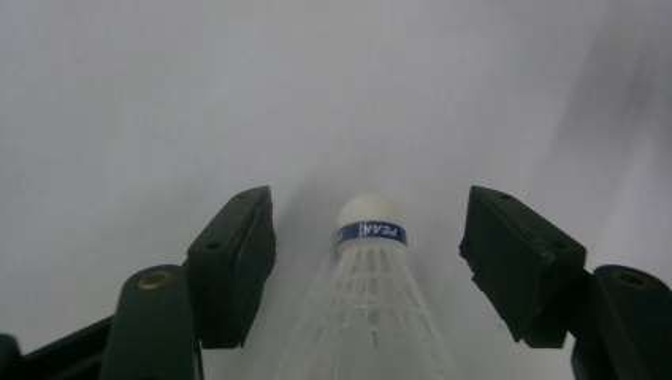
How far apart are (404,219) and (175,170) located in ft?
0.313

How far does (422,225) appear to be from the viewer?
151 millimetres

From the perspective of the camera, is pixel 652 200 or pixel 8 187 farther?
pixel 652 200

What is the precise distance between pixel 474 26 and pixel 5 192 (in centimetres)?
21.9

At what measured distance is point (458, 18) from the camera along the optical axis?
183 mm

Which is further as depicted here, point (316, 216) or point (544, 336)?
point (316, 216)

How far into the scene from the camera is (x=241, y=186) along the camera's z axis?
137mm

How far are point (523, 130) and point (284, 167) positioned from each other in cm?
12.4

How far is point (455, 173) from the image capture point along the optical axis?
161mm

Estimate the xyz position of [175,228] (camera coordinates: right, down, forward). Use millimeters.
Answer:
(-60, 14, 127)

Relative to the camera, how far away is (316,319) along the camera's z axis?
0.131 m

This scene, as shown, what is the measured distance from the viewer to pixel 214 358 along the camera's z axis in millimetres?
119

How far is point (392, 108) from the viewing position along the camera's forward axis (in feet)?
0.529

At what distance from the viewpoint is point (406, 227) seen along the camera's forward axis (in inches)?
5.87

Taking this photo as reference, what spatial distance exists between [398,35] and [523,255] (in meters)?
0.134

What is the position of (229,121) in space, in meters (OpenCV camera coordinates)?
(-0.044, -0.028, 0.141)

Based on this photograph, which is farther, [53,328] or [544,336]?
[53,328]
